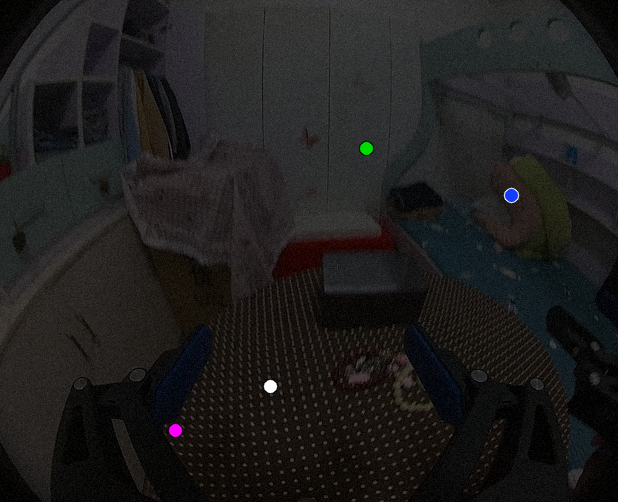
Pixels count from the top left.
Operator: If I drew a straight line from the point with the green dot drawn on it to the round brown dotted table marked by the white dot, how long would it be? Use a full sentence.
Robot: The point with the green dot drawn on it and the round brown dotted table marked by the white dot are 57.9 inches apart.
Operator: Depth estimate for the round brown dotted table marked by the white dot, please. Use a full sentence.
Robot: By my estimate, the round brown dotted table marked by the white dot is 9.7 inches from the camera.
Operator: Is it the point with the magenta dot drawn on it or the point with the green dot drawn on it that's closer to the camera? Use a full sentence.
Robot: In the depth comparison of the point with the magenta dot drawn on it and the point with the green dot drawn on it, the closer one is the point with the magenta dot drawn on it.
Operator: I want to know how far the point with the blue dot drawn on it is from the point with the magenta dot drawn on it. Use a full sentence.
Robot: The distance of the point with the blue dot drawn on it from the point with the magenta dot drawn on it is about 65.3 inches.
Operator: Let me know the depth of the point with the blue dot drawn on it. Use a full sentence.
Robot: By my estimate, the point with the blue dot drawn on it is 39.2 inches from the camera.
